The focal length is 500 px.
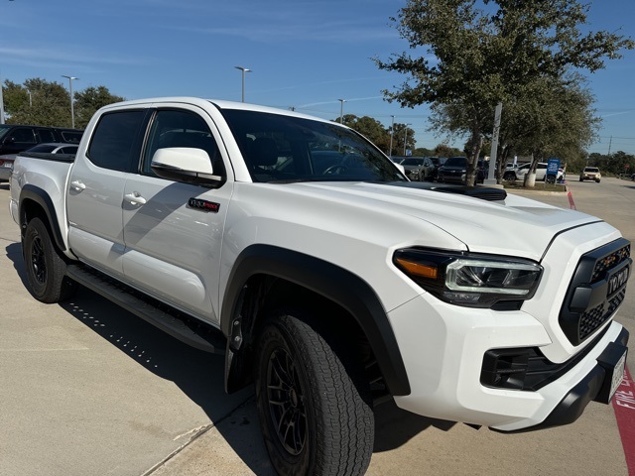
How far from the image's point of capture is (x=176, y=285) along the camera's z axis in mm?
2910

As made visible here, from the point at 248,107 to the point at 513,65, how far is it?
12.5 meters

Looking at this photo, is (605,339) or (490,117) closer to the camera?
(605,339)

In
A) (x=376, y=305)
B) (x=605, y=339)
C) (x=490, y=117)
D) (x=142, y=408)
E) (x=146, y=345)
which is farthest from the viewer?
(x=490, y=117)

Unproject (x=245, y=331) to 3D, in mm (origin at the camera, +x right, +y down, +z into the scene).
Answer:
(-368, 479, 2545)

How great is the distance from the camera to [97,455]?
8.38 ft

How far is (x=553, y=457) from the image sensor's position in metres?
2.75

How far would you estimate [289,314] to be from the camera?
7.30 feet

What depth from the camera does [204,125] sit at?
9.86ft

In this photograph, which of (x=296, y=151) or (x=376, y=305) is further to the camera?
(x=296, y=151)

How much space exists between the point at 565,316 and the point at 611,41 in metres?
14.8

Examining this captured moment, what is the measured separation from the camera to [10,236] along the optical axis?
26.5 ft

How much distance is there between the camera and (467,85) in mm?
13570

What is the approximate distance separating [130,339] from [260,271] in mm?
2286

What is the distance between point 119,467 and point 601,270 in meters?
2.43

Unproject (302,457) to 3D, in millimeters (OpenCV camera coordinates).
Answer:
(-68, 978, 2215)

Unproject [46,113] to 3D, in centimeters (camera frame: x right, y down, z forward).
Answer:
(-2528, -1160, 4638)

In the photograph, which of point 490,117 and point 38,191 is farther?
point 490,117

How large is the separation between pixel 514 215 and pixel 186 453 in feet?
6.64

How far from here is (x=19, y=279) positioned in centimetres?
564

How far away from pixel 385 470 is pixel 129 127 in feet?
9.53

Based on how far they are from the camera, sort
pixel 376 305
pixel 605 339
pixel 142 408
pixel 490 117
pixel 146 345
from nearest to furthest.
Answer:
pixel 376 305 → pixel 605 339 → pixel 142 408 → pixel 146 345 → pixel 490 117

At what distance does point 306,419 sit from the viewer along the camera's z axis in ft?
7.00
